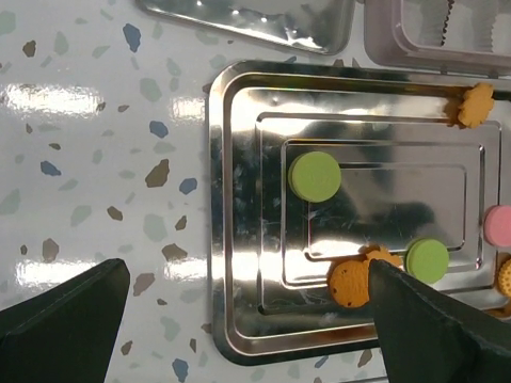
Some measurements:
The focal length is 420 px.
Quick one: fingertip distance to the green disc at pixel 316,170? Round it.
I'd put it at 23 centimeters.
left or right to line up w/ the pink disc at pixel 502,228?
My answer: right.
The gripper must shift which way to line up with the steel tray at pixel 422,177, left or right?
From what I can see, right.
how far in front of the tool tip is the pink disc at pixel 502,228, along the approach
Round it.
Around 18 centimeters forward.
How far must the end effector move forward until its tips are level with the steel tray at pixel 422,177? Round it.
Around 20 centimeters to go.
